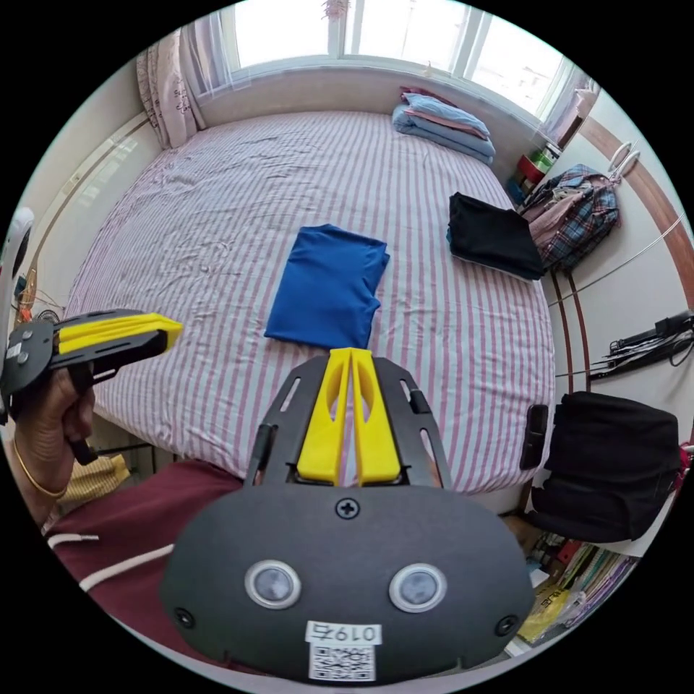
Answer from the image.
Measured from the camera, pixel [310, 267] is 59.1 cm away.
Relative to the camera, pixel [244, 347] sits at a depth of 56.0 cm.
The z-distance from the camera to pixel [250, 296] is 59.0 cm.
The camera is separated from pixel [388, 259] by 62.7 cm.
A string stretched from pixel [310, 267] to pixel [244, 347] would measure 31.4 cm.
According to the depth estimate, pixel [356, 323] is 55.0 cm from the camera.
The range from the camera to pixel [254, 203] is 68.5 cm.
